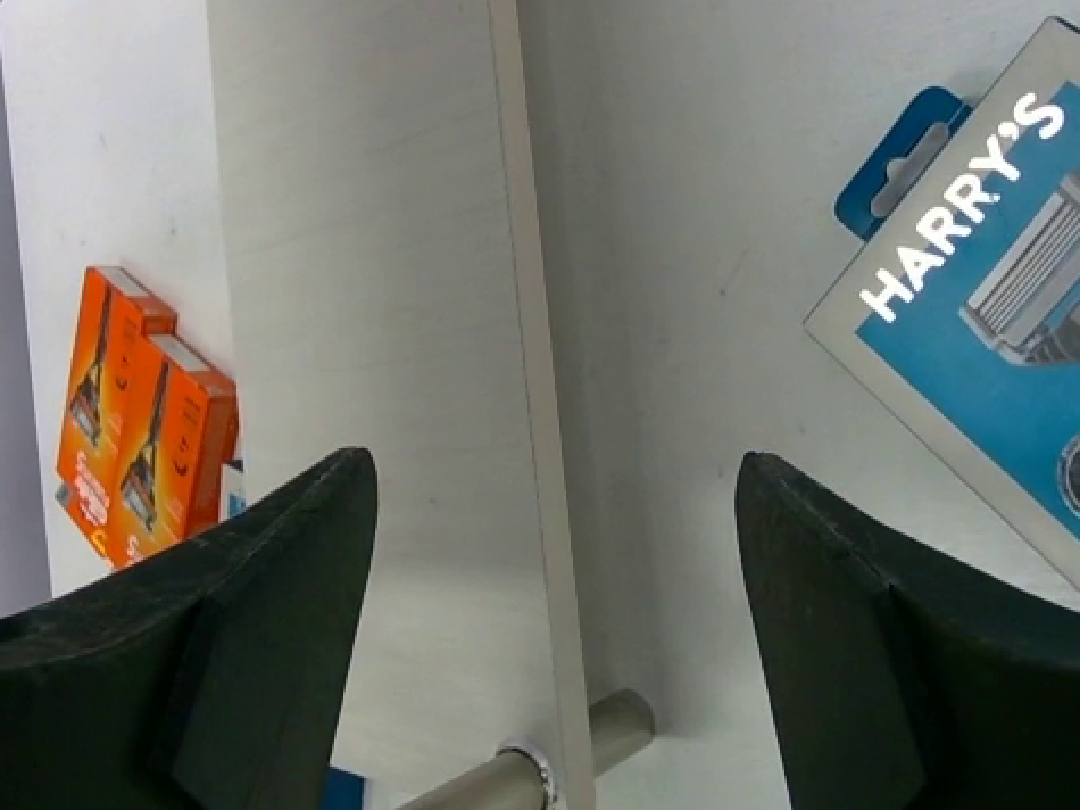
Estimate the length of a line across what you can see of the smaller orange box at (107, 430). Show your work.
Real size ≈ 20.2 cm
Edge pixels: (90, 539), (133, 279)
Apparent size = sqrt((133 - 90)^2 + (539 - 279)^2) = 264 px
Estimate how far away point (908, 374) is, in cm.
26.1
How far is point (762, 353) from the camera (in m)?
0.330
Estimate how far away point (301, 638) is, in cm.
10.8
